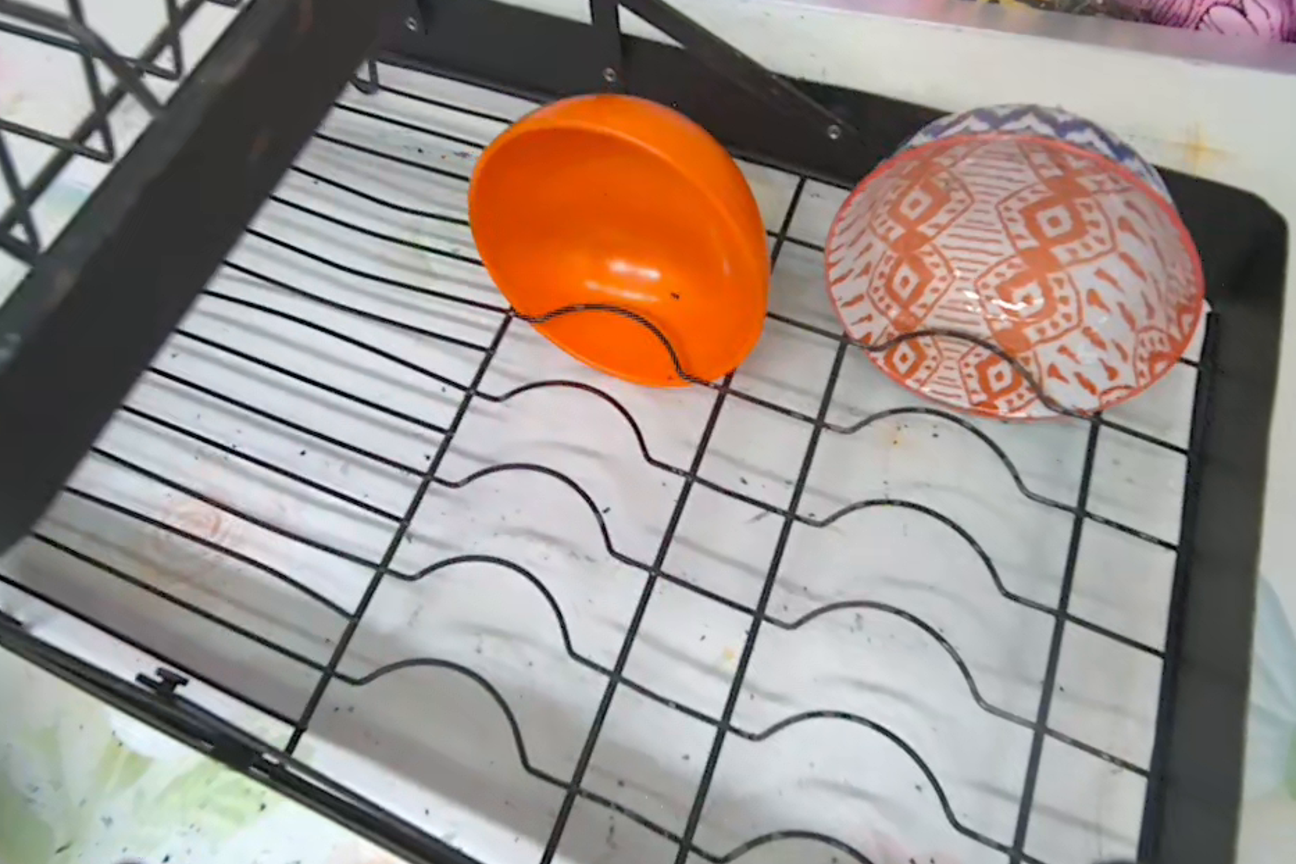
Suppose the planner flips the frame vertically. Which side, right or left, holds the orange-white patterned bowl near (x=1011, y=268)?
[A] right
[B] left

[A] right

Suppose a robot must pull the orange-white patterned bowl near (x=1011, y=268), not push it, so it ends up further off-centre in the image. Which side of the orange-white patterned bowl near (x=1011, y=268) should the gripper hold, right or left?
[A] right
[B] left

[A] right

